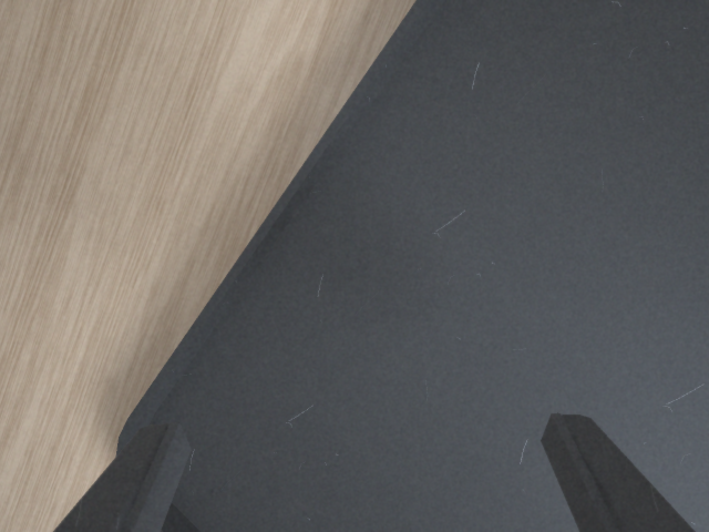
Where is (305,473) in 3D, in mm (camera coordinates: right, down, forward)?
(-19, 79, 150)

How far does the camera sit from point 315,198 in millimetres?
146

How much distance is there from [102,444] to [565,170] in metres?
0.216

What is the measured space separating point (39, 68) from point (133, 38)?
4.9cm

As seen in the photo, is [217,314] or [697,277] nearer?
[697,277]

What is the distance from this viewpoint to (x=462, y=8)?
0.132 m

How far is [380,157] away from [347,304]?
0.054 m

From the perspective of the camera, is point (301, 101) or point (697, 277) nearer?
point (697, 277)

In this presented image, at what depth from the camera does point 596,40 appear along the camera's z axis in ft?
0.403

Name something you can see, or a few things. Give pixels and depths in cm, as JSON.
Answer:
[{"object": "tray", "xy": [534, 280], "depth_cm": 12.9}]

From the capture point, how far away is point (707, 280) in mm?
118

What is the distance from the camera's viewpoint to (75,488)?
180 mm

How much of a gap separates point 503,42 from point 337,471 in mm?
162

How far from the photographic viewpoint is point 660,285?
4.75 inches

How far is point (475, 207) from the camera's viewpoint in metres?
0.133

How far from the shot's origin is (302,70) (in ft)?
0.489

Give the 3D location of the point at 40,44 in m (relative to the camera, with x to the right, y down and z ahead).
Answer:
(-0.139, -0.098, 0.177)
